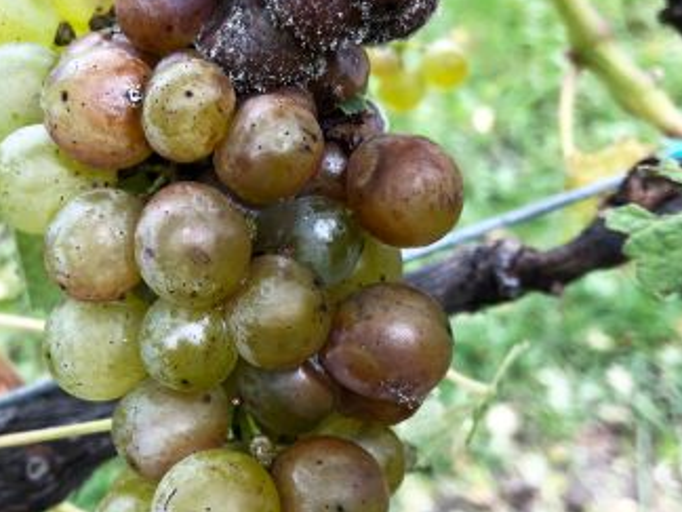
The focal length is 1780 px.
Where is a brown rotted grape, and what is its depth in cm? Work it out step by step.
Pixel: (388, 344)
Opposite edges: (327, 342), (451, 346)
Apparent size = √((451 - 327)² + (346 - 342)²) = 124 px
Physical size ≈ 1.4 cm
Depth = focal length × physical size / apparent size = 1780 × 1.4 / 124 = 20.1 cm
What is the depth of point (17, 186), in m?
0.213
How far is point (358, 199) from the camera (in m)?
0.201
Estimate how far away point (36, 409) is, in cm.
28.2
